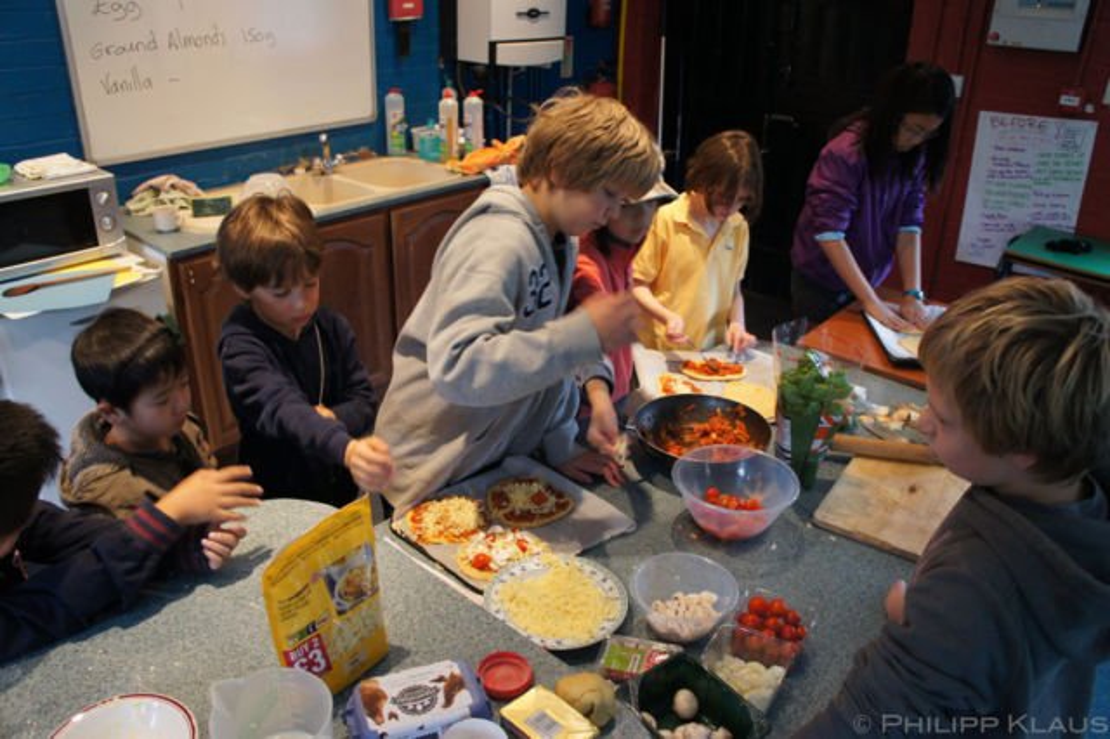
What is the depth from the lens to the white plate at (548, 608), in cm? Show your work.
Opposite edges: (484, 602), (628, 602)
True size parallel to the image plane: about 20.9 cm
Size in pixels = 628 - 484 = 144 px
Focal length: about 850 px
Depth = focal length * true size / size in pixels = 850 * 20.9 / 144 = 123.4 cm
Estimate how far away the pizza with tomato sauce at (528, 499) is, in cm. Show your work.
Opposite edges: (483, 503), (573, 503)
True size parallel to the image plane: about 15.1 cm
Size in pixels = 573 - 483 = 90 px
Depth = focal length * true size / size in pixels = 850 * 15.1 / 90 = 142.6 cm
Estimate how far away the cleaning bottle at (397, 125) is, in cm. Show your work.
Opposite edges: (394, 87), (397, 155)
True size parallel to the image plane: about 29.8 cm
Size in pixels = sqrt((397 - 394)^2 + (155 - 87)^2) = 68 px
Depth = focal length * true size / size in pixels = 850 * 29.8 / 68 = 372.5 cm
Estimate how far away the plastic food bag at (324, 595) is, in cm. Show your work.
Opposite edges: (319, 521), (338, 693)
True size parallel to the image plane: about 19.5 cm
Size in pixels = sqrt((338 - 319)^2 + (693 - 521)^2) = 173 px
Depth = focal length * true size / size in pixels = 850 * 19.5 / 173 = 95.8 cm
